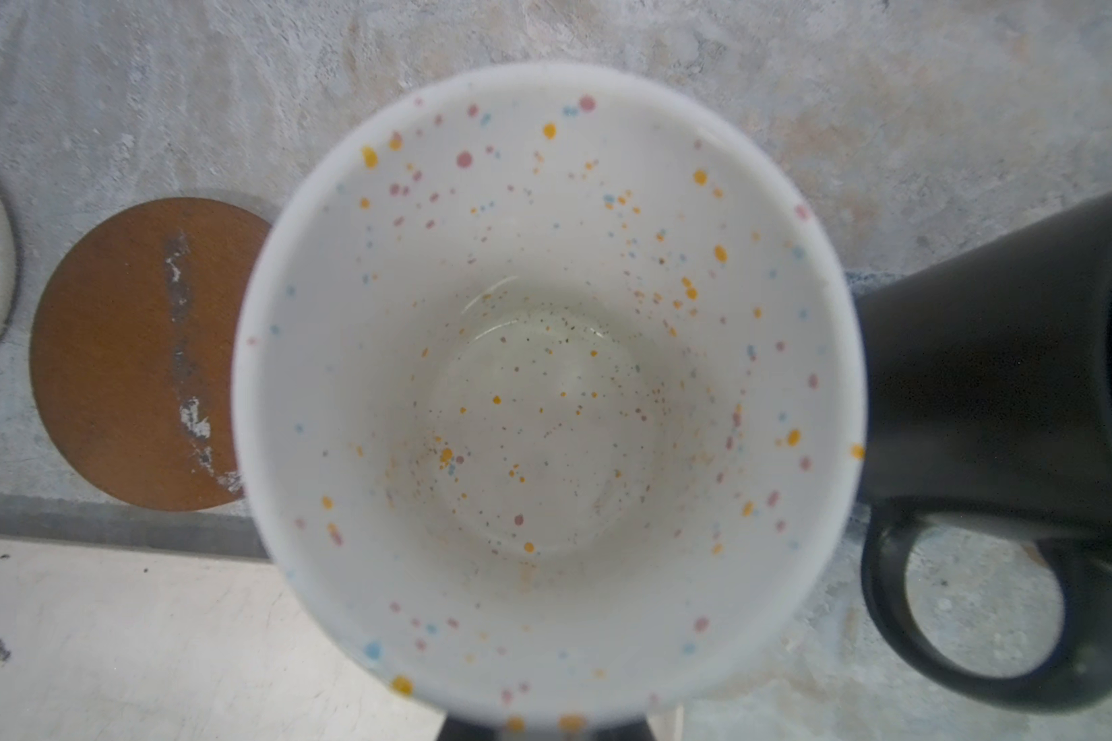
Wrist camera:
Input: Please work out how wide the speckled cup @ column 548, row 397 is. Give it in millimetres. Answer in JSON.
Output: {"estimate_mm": 89}
